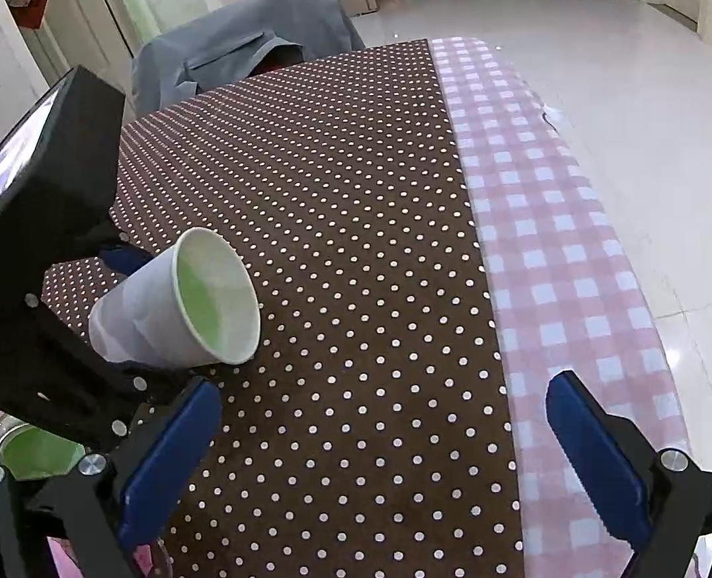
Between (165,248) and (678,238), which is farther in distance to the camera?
(678,238)

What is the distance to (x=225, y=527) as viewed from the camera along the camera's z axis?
0.165m

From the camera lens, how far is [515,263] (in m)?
0.211

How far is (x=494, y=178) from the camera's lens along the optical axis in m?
0.255

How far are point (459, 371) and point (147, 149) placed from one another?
472 millimetres

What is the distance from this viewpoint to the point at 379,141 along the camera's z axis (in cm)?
31.4

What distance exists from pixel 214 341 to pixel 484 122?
25.7cm

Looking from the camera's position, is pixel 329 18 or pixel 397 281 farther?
pixel 329 18

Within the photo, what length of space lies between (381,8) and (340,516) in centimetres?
391.5

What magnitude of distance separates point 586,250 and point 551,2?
3463mm

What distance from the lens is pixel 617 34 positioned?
6.134 ft

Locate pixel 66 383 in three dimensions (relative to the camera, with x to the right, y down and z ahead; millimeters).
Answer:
(-130, 44, 146)

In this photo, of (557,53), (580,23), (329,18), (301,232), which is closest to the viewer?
(301,232)

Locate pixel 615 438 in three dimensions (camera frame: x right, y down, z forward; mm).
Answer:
(57, 35, 73)

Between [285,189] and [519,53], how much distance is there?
225.7 cm

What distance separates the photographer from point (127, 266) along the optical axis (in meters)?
0.228

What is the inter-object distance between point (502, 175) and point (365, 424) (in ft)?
0.600

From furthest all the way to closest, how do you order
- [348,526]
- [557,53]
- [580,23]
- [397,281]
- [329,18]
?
1. [580,23]
2. [557,53]
3. [329,18]
4. [397,281]
5. [348,526]

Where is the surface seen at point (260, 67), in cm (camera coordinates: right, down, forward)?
(-18.7, -41.2, 67.3)

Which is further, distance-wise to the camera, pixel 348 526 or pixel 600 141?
pixel 600 141

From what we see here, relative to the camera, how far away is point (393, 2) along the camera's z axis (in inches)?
123.34

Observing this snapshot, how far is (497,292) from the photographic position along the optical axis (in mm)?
204

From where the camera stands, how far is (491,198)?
245mm
